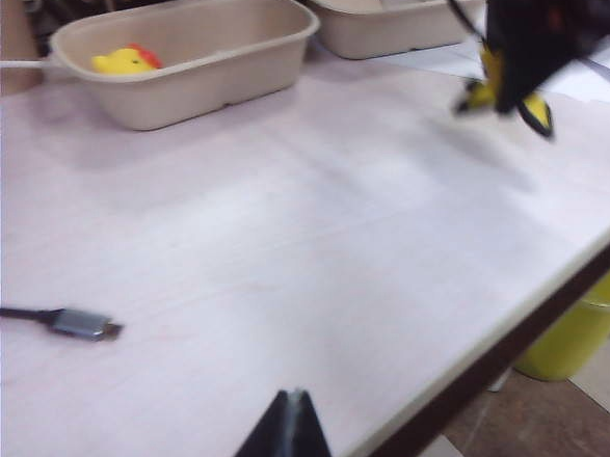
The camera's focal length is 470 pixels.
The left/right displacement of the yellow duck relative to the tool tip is 14.0 cm to the left.
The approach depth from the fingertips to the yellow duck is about 26.4 cm.
